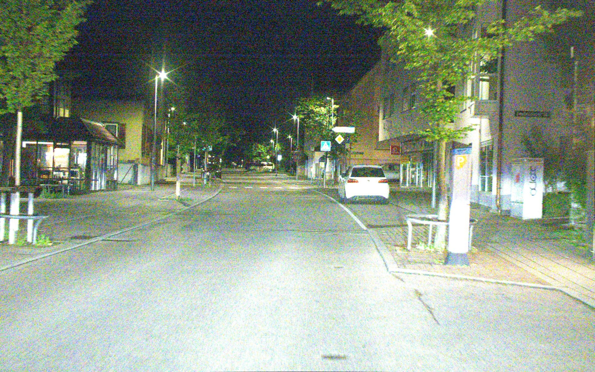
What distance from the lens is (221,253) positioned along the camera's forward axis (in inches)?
732

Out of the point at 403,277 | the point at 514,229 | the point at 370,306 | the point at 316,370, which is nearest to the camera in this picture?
the point at 316,370

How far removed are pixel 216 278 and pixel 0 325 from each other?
4777mm

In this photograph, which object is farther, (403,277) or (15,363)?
(403,277)

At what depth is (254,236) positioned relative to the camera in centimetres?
2310

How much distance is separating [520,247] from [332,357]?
1171cm

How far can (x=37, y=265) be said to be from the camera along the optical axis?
16249 mm

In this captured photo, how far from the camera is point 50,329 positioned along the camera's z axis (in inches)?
397

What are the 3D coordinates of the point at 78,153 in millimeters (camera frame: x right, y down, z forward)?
(-11434, -1478, 55917)

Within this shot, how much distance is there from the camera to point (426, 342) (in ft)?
31.4

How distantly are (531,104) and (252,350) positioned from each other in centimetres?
2331

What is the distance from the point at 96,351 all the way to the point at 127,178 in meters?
54.8

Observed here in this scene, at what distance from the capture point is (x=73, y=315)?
36.0ft

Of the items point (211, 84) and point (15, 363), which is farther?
point (211, 84)

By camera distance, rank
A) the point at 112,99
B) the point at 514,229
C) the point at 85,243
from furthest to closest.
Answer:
the point at 112,99 → the point at 514,229 → the point at 85,243

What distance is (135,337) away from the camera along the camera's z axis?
9760 millimetres

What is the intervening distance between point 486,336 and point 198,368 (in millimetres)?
3061

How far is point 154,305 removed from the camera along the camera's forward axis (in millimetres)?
11912

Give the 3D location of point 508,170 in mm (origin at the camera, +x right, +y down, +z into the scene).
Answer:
(6202, -328, 30945)

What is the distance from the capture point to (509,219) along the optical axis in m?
28.7

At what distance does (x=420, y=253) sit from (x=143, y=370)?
10.6m

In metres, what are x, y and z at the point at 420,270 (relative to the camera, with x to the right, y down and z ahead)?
(1.83, 1.27, 15.53)

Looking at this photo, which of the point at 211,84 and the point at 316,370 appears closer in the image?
the point at 316,370
